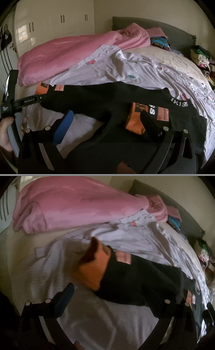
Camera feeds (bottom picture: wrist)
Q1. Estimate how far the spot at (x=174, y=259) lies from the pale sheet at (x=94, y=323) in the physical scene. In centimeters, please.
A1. about 40.8 cm

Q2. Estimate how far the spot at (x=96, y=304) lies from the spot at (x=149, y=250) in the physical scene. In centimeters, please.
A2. about 25.6 cm

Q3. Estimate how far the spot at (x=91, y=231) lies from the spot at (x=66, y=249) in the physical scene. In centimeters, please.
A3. about 9.4 cm

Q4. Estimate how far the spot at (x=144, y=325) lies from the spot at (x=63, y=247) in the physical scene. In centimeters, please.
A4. about 24.0 cm

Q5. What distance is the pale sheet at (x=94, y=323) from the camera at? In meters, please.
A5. about 0.102 m

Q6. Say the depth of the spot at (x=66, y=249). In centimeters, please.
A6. about 17.3 cm

